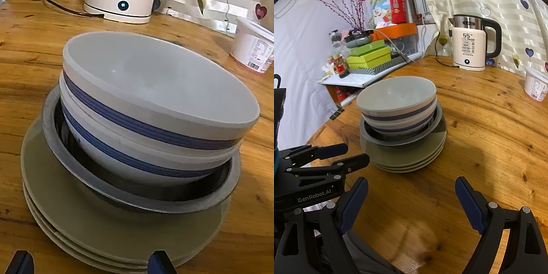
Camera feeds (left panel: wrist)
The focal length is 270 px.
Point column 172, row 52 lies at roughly 186 mm from the camera.
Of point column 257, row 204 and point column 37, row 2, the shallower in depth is point column 257, row 204.
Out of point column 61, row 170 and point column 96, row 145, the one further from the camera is point column 61, row 170.
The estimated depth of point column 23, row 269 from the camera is 88 mm.
